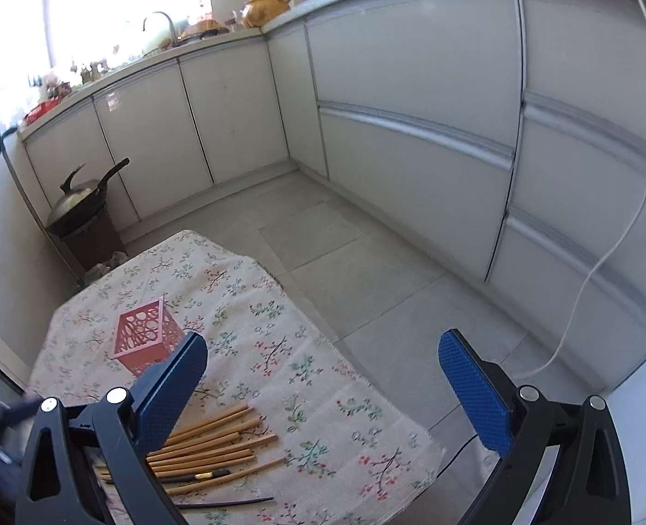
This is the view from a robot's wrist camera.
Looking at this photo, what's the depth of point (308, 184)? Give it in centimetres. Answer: 132.2 cm
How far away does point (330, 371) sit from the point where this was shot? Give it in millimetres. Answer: 326 mm
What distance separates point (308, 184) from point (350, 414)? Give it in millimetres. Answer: 1177 mm
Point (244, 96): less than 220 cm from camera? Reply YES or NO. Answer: YES
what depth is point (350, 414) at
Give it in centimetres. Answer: 27.9 cm
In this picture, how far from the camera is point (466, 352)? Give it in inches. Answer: 3.5 in
